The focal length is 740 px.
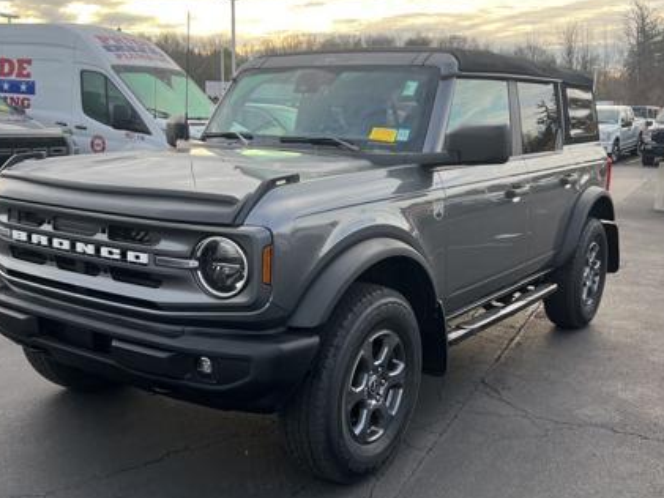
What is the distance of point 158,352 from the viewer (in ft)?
8.91

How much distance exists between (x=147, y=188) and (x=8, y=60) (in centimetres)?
1127

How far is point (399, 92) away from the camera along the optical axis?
399 cm

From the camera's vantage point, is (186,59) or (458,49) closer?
(458,49)

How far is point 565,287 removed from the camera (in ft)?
18.4

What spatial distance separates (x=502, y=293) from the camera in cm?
469

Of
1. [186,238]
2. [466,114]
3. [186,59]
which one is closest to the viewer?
[186,238]

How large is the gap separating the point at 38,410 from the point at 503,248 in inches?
113

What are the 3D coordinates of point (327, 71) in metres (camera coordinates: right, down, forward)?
(-0.03, -1.02, 4.27)

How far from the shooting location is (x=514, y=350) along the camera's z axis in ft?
17.6

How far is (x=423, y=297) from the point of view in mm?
3659

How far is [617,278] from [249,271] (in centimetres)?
613

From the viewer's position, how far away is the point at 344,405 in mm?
3131

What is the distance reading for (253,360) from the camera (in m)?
2.64

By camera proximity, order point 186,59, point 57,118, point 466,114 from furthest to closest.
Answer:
point 186,59 > point 57,118 > point 466,114

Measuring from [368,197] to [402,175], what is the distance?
1.21ft

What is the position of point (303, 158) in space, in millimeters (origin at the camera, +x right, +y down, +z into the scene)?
(-140, -443, 3625)

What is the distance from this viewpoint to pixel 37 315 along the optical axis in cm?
310

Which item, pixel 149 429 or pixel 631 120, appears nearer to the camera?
pixel 149 429

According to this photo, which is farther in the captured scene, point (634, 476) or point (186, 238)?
point (634, 476)

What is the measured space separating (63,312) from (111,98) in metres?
9.61

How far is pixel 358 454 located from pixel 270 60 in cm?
257

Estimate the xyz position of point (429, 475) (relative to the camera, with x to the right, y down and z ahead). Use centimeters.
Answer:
(46, 107, 350)
